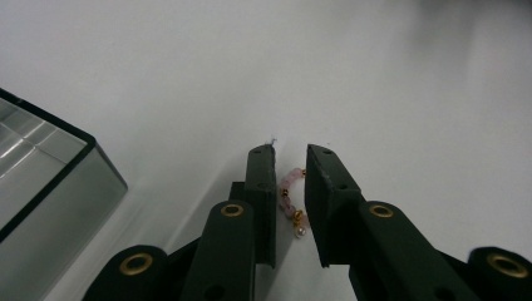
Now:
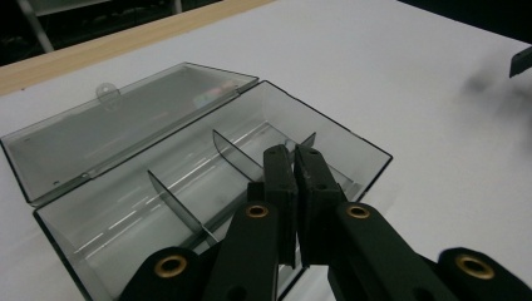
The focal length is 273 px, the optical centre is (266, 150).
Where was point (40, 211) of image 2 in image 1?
out of view
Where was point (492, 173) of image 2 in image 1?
[374, 101]
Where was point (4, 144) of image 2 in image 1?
out of view
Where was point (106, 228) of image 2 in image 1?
out of view
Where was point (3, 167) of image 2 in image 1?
out of view
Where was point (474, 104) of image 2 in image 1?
out of view
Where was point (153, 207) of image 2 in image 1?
out of view
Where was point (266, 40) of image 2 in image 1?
out of view
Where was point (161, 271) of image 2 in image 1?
on the gripper
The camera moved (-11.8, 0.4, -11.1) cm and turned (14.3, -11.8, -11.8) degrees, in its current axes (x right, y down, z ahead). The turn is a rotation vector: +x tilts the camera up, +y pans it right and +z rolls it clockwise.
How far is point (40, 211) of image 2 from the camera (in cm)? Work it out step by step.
Match in image 1: out of view, so can't triangulate
Depth by eye ≈ 14.7 cm
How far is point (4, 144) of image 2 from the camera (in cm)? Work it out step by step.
Match in image 1: out of view, so can't triangulate
Depth by eye ≈ 22.6 cm
